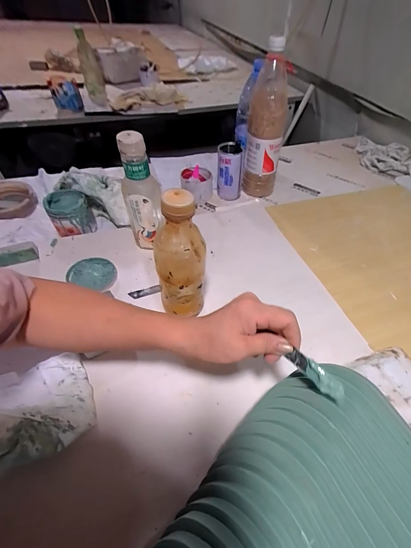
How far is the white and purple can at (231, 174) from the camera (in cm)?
67.6
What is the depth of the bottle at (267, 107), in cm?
62.5
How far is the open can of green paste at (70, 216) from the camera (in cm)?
56.1
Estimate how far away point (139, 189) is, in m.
0.446
